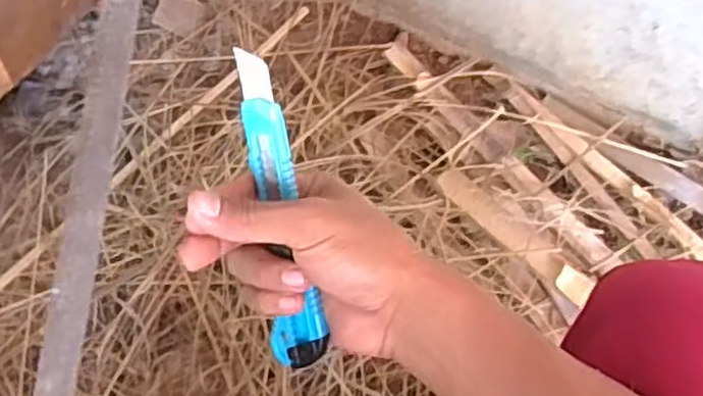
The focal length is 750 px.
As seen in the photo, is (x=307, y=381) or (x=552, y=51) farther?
(x=552, y=51)

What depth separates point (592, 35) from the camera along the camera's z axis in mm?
877

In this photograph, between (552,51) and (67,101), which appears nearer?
(552,51)

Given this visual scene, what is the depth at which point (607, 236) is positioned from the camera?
87.2 centimetres

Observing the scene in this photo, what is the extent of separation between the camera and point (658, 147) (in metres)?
0.942

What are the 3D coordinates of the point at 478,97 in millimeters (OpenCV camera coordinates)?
(162, -128, 956)

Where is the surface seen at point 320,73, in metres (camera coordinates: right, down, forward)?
(-0.039, -0.157, 0.949)

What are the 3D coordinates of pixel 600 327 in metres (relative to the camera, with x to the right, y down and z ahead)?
(0.141, 0.073, 0.424)

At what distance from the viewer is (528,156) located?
94.0cm

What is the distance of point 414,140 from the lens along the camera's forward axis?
2.990 ft

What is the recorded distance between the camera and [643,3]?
0.818m

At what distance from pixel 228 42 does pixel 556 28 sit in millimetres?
430

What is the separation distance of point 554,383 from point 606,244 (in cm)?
56.7

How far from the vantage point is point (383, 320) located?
0.368 m

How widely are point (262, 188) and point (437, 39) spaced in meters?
0.713

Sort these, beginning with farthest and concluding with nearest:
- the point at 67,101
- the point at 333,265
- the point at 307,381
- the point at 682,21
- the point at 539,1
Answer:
the point at 67,101, the point at 539,1, the point at 682,21, the point at 307,381, the point at 333,265

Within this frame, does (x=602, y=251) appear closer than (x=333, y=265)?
No

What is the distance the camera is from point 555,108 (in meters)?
0.966

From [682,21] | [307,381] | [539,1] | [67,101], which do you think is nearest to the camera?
[307,381]

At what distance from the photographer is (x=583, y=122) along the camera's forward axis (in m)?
0.948

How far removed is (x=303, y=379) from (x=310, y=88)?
14.48 inches

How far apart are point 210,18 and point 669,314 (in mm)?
807

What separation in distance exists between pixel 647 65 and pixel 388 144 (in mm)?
315
